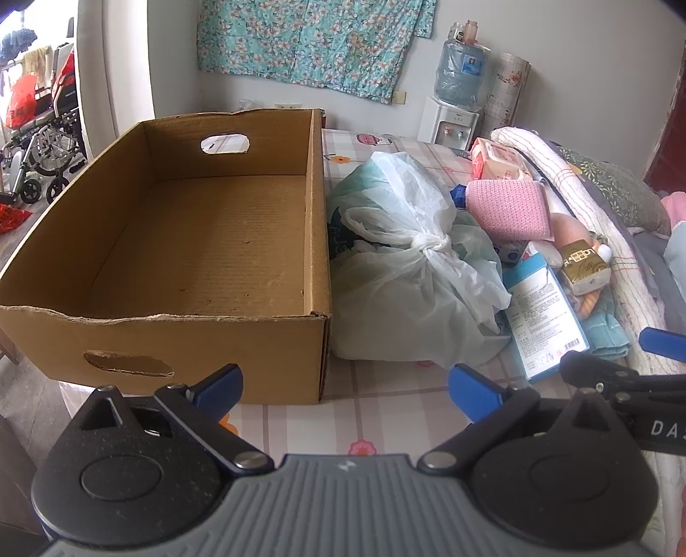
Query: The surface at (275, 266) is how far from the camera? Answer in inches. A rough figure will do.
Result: About 14 in.
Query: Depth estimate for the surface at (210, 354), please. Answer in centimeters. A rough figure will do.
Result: Somewhere near 18 cm.
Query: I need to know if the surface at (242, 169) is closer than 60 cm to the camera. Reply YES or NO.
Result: YES
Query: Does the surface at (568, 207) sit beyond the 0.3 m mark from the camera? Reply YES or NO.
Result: YES
